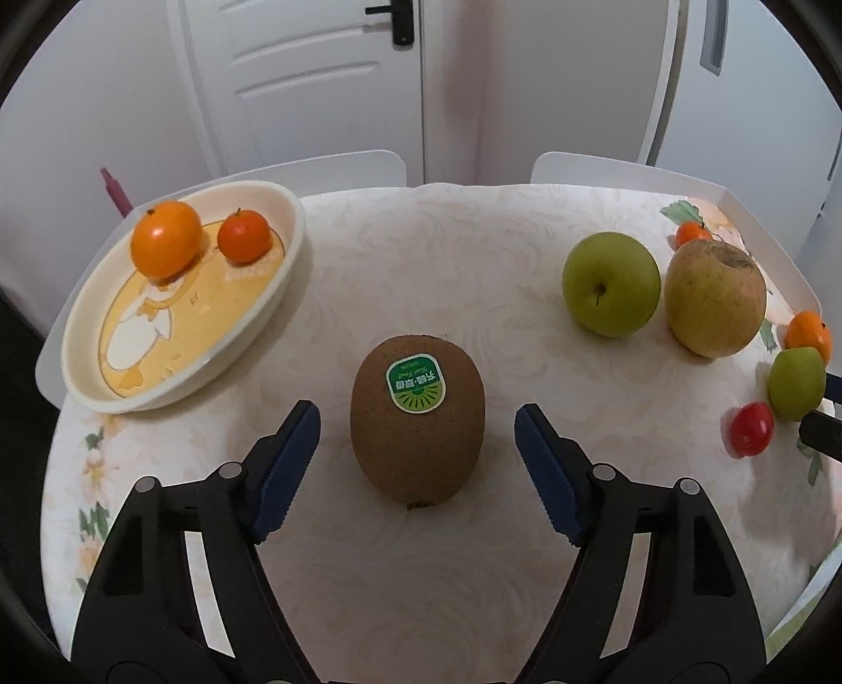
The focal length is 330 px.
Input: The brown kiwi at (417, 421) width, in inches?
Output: About 1.8 inches.
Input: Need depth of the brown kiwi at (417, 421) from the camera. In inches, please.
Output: About 3.8 inches.
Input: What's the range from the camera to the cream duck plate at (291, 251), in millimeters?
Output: About 152 millimeters.
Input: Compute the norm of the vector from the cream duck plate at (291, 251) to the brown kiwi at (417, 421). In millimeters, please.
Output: About 107 millimeters.
